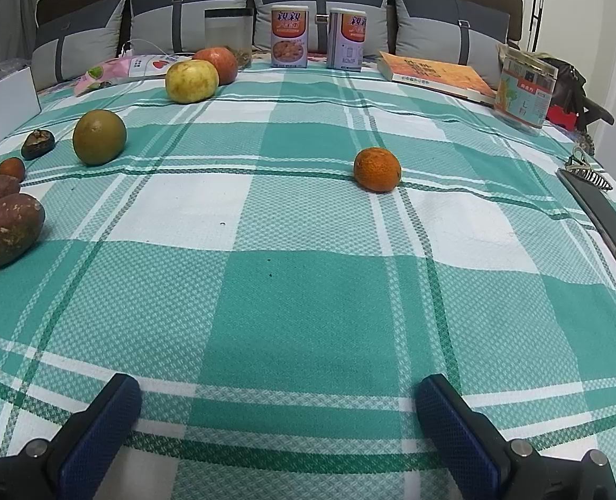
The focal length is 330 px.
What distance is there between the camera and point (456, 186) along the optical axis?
222mm

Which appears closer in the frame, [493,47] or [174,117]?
[174,117]

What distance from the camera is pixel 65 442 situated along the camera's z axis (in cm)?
5.3

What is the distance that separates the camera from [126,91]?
42.0cm

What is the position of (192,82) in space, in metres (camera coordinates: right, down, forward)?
(-0.122, -0.190, 0.312)

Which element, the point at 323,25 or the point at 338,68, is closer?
the point at 338,68

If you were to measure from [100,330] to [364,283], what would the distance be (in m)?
0.118

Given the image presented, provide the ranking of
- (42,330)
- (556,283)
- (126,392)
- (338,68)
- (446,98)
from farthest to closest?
(338,68) → (446,98) → (556,283) → (42,330) → (126,392)

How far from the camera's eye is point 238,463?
8.3 centimetres

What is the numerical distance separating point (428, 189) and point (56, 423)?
0.245m

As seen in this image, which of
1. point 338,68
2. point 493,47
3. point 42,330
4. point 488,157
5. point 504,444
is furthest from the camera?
point 493,47

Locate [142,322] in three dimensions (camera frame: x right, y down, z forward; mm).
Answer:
(-68, 29, 119)

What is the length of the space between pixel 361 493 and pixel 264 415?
0.136 feet

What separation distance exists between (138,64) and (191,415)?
588mm

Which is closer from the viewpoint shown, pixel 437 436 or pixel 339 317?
pixel 437 436

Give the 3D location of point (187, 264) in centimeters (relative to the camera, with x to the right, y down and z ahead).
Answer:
(-5.6, 0.6, 14.6)

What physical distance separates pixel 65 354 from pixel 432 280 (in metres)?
0.170

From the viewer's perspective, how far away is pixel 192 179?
0.665 feet

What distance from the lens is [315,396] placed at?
0.103 meters

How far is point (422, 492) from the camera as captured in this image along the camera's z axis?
78mm

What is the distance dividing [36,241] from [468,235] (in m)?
0.265

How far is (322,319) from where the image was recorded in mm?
128

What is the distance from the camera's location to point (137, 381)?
0.100m
